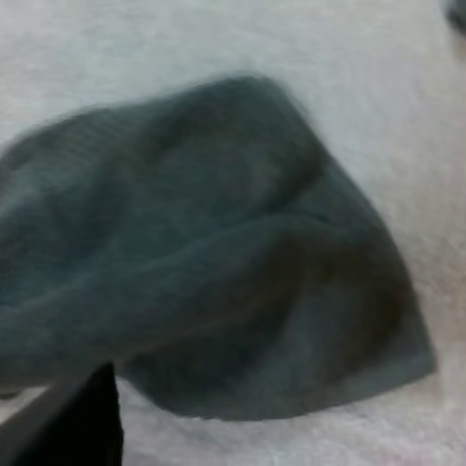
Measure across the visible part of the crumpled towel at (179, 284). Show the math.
True size ≈ 18.6 cm
Edges: (137, 103), (210, 418)
Size in pixels = sqrt((210 - 137)^2 + (418 - 103)^2) = 323 px
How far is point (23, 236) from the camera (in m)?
0.305
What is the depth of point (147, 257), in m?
0.298
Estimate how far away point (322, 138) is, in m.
0.330
